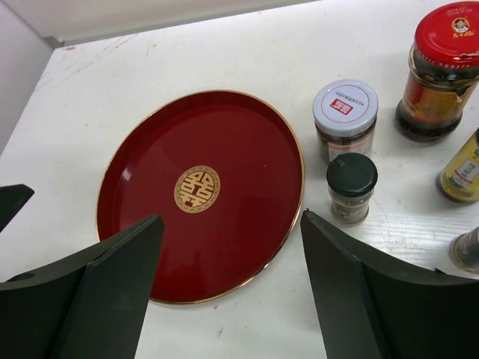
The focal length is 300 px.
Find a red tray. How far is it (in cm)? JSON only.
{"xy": [212, 164], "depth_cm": 41.9}
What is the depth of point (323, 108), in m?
0.291
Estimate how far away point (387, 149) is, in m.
0.352
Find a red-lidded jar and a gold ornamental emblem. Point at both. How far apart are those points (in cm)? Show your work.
Red-lidded jar: at (443, 78), depth: about 24.6 cm
Gold ornamental emblem: at (197, 188), depth: about 41.0 cm
Difference across the image: about 25.2 cm
Depth difference = 41.0 - 24.6 = 16.4 cm
Distance = sqrt(difference across the image^2 + depth difference^2) = sqrt(25.2^2 + 16.4^2) = 30.1 cm
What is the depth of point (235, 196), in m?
0.387
